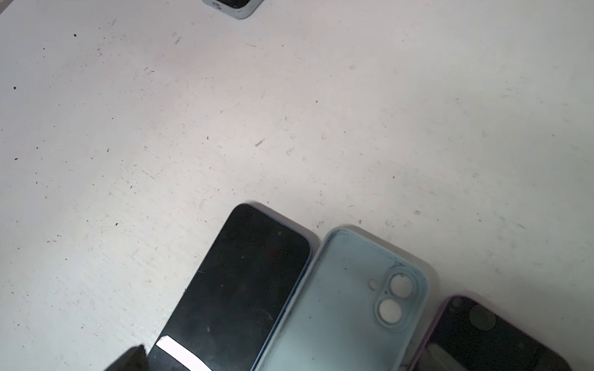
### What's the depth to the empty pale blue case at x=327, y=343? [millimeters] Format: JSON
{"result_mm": 181}

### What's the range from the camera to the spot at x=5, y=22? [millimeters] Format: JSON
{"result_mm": 359}

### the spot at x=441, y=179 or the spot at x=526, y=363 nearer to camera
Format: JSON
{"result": "spot at x=526, y=363"}

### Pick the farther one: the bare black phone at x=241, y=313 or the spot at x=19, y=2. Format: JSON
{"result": "spot at x=19, y=2"}

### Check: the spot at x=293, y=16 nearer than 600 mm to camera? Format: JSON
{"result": true}

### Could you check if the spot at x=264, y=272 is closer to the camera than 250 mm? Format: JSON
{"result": true}

